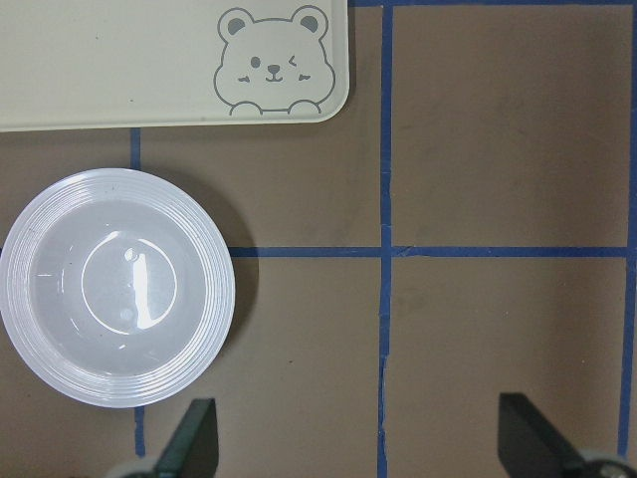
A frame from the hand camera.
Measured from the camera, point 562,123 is 43.7 cm away.
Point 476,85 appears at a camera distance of 43.6 cm.
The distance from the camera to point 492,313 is 45.0 cm.
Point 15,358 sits 46.1 cm from the camera.
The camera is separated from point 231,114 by 44.0 cm.
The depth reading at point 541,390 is 45.4 cm.
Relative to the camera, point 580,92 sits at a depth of 43.5 cm.
